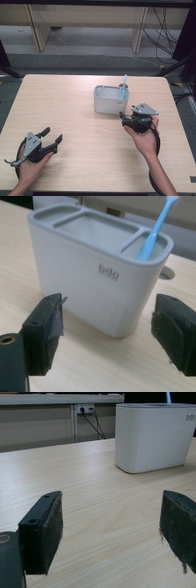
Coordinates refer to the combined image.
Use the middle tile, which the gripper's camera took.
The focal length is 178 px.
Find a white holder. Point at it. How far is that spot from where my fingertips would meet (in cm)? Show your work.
Where the fingertips would meet: at (106, 304), depth ≈ 11.2 cm
White holder: at (91, 285), depth ≈ 18.6 cm
Ahead = object depth − fingertip depth = 18.6 − 11.2 = 7.4 cm
Right of the fingertips ≈ -1.0 cm
Down from the fingertips ≈ -1.5 cm
Distance = √(ahead² + right² + down²) = √(7.4² + (-1.0)² + (-1.5)²) = 7.6 cm
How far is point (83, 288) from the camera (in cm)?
19.7
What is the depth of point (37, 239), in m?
0.193
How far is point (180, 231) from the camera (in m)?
2.036
